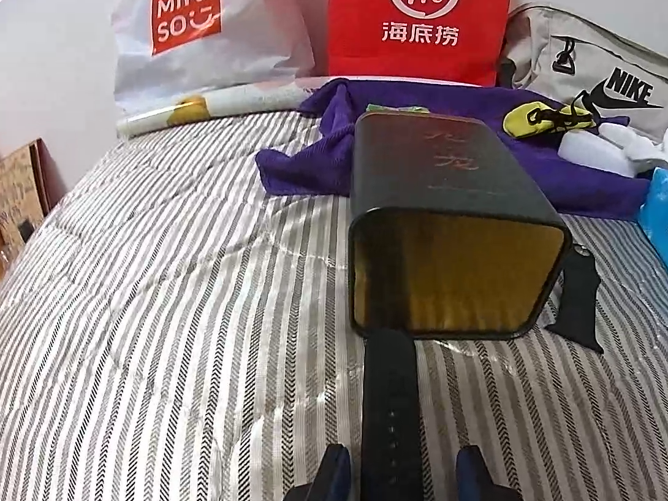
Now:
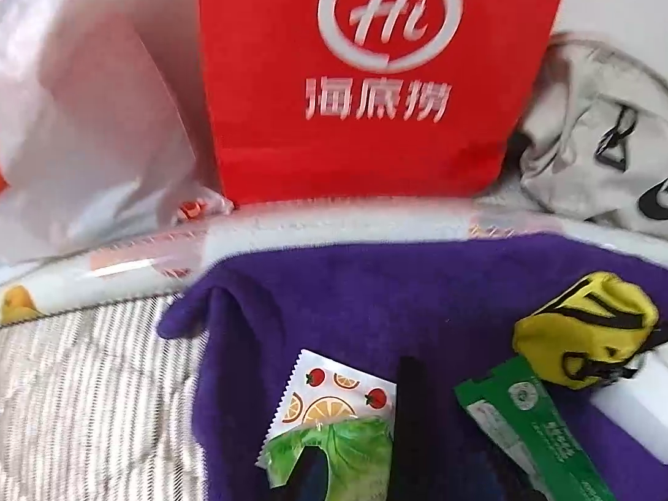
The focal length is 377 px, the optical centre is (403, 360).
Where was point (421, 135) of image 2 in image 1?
[444, 53]
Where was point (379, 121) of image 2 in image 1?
[421, 44]
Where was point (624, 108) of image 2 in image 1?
[568, 40]
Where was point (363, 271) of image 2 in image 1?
[416, 92]
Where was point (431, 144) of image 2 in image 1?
[450, 59]
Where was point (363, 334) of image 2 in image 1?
hidden
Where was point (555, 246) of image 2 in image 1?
[524, 94]
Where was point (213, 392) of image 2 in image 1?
[341, 99]
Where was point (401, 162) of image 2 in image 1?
[434, 70]
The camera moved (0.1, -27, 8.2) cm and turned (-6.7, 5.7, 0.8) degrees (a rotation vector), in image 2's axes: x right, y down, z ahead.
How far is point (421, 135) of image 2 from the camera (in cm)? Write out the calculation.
In image 1: (444, 53)
Lens distortion: too large to triangulate
Estimated depth ~ 23.4 cm
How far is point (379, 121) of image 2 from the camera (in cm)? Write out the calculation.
In image 1: (421, 44)
Lens distortion: too large to triangulate
Estimated depth ~ 21.8 cm
